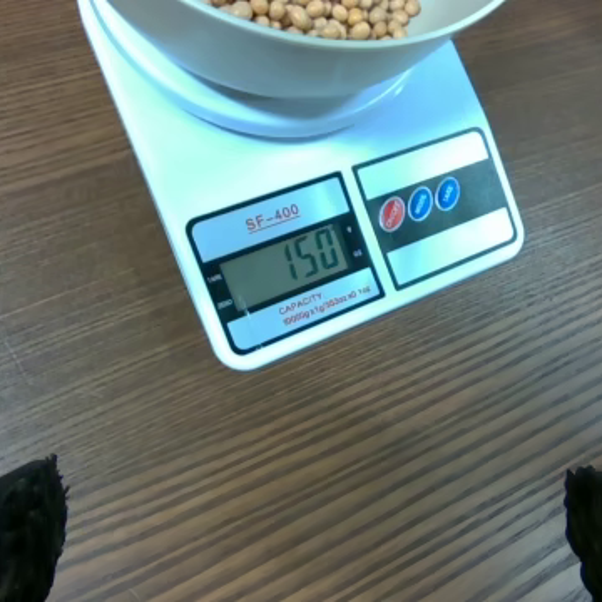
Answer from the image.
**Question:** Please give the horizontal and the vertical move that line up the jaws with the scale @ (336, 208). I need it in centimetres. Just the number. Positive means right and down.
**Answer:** [0.3, -0.9]

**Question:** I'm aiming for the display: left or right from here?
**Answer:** left

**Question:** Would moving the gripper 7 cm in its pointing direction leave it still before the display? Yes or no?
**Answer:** Yes

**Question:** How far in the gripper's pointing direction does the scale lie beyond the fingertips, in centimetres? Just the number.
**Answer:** 14.7

